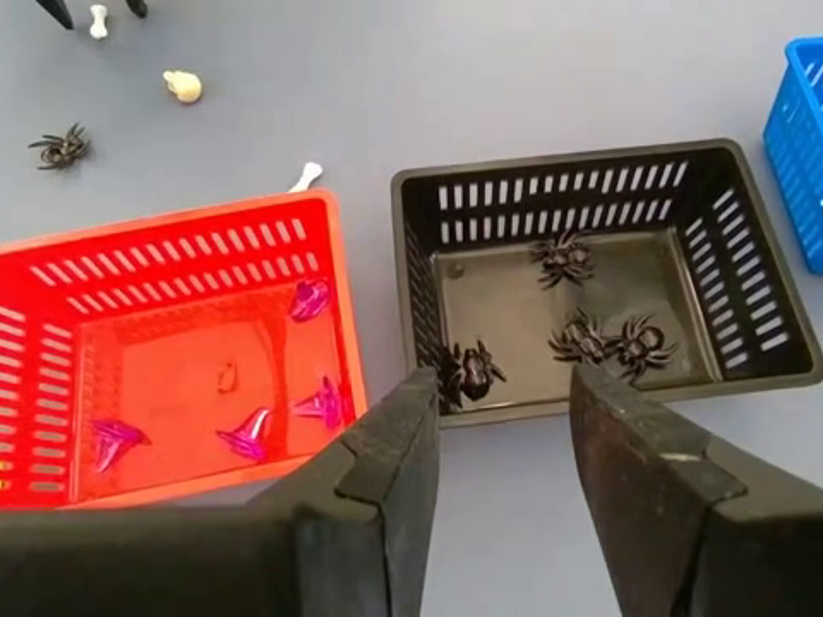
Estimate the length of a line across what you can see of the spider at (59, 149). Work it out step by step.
True size ≈ 2.8 cm
Edge pixels: (39, 157), (87, 139)
Size in pixels = √((87 - 39)² + (157 - 139)²) = 51 px
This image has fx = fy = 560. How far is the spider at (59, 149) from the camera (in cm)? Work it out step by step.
Distance = focal length × true size / size in pixels = 560 × 2.8 / 51 = 30.7 cm
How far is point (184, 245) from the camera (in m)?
0.242
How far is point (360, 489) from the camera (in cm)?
6.2
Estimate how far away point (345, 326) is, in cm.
21.0
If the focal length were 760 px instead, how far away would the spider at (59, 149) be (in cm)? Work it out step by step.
Distance = focal length × true size / size in pixels = 760 × 2.8 / 51 = 41.7 cm
